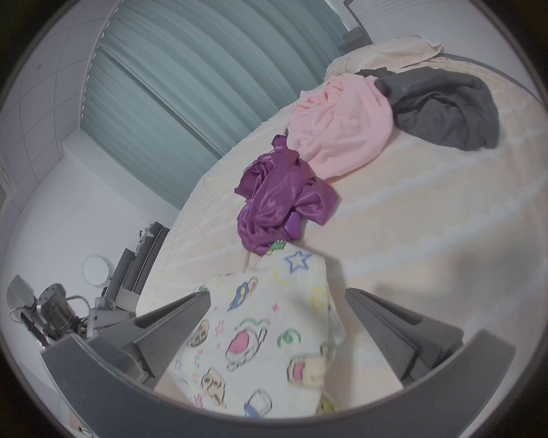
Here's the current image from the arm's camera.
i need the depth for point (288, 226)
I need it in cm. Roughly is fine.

20 centimeters

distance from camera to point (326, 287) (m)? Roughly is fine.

0.12 meters

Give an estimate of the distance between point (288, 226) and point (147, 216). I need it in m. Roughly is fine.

2.89 meters

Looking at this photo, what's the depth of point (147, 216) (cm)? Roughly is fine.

208 centimeters

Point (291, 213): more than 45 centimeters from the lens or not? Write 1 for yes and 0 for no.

0

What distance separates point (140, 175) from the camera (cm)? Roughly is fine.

193 centimeters

